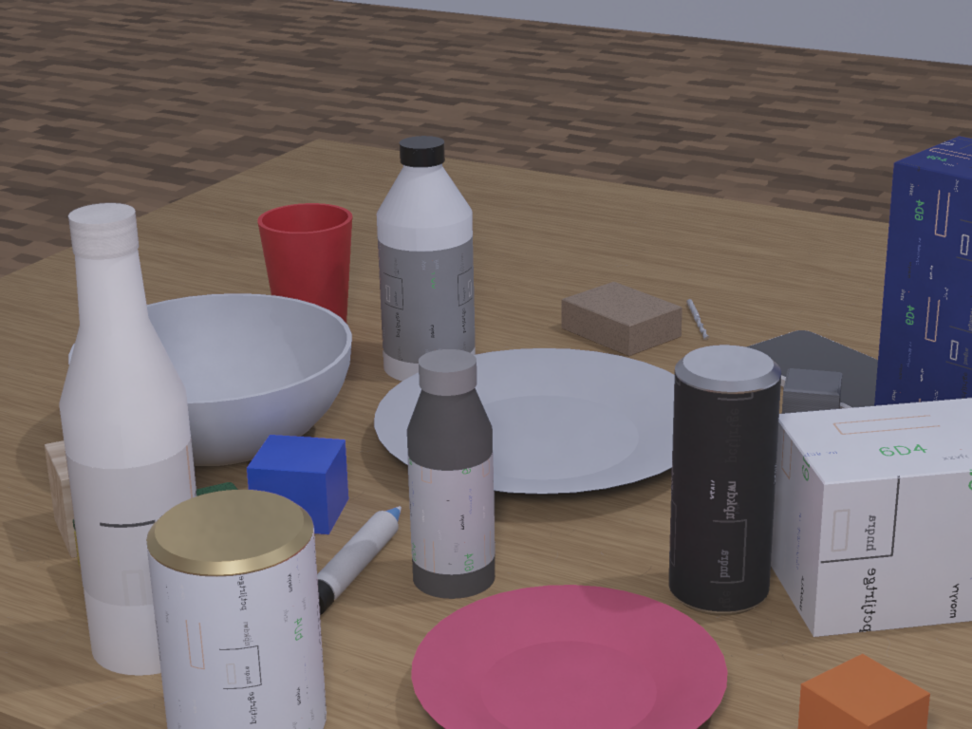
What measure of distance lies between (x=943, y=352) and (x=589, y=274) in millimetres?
428

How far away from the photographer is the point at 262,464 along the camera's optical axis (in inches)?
37.79

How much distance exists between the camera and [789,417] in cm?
89.2

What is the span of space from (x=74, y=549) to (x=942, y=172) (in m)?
0.52

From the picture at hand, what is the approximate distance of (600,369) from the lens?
1.14m

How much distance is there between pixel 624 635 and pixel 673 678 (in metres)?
0.04

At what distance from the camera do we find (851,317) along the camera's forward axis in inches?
49.26

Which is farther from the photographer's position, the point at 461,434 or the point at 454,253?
the point at 454,253

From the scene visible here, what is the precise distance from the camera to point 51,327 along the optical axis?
1264 mm

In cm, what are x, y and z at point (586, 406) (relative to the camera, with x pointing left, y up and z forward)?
(-6.6, -2.8, 110.8)

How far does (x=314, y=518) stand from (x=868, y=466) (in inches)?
12.41

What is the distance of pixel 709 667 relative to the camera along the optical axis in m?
0.81

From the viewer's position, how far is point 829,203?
4.07 m

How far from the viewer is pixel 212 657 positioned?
0.74 m

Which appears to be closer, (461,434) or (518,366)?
(461,434)

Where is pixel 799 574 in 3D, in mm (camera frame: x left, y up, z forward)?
(-162, -109, 873)

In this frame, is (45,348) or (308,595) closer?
(308,595)
